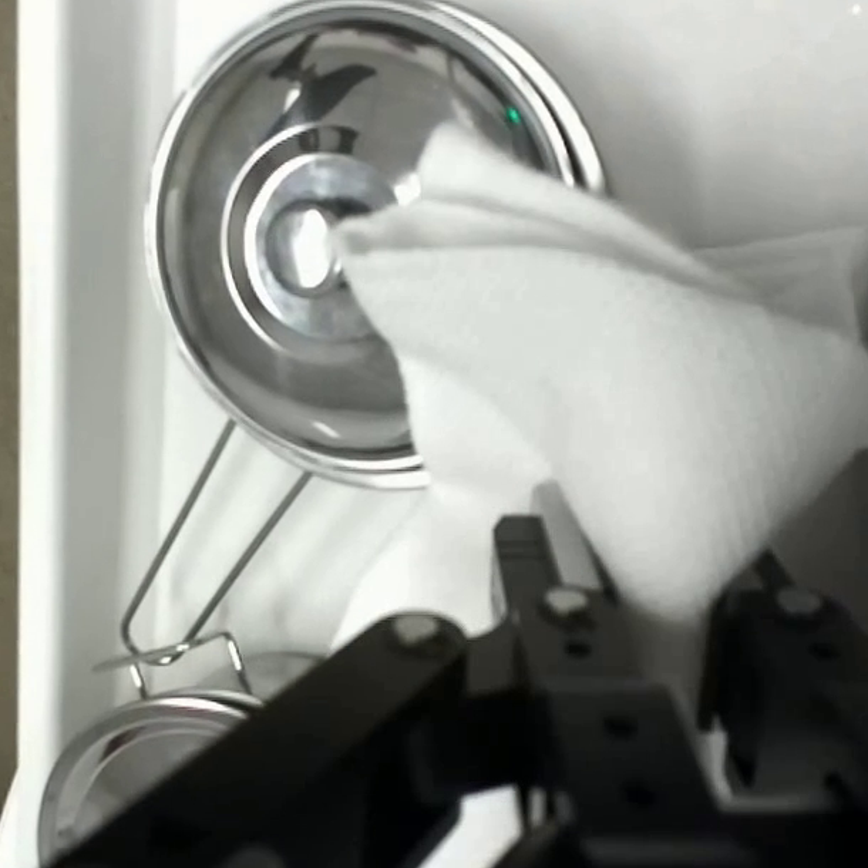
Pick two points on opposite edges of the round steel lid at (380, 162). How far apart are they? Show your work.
True span ≈ 9.5 cm
Edges: (229, 410), (470, 15)
Apparent span = sqrt((470 - 229)^2 + (410 - 15)^2) = 463 px
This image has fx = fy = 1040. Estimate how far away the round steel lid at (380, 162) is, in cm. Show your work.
Depth = focal length * true span / apparent span = 1040 * 9.5 / 463 = 21.3 cm
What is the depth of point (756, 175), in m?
0.210
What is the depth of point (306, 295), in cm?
21.1
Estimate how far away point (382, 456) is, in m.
0.221
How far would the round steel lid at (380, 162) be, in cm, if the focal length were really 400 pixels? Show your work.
Depth = focal length * true span / apparent span = 400 * 9.5 / 463 = 8.2 cm
